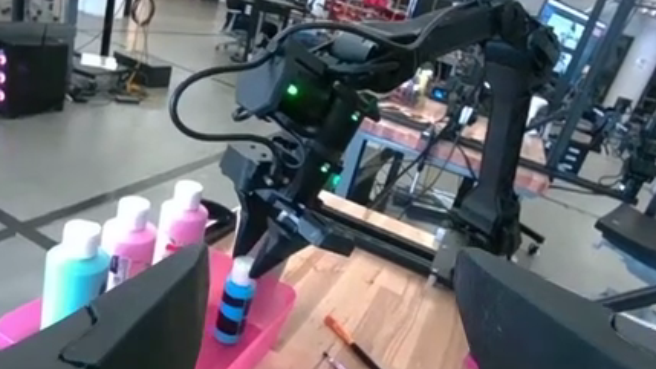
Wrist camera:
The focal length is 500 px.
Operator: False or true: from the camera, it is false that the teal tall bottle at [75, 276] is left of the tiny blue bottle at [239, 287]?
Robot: false
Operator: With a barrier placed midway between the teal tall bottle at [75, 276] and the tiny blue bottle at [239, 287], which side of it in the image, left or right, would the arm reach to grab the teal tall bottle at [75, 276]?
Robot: left
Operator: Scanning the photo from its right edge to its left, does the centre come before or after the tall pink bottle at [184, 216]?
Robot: before
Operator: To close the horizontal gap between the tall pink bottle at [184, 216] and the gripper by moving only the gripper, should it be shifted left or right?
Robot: left
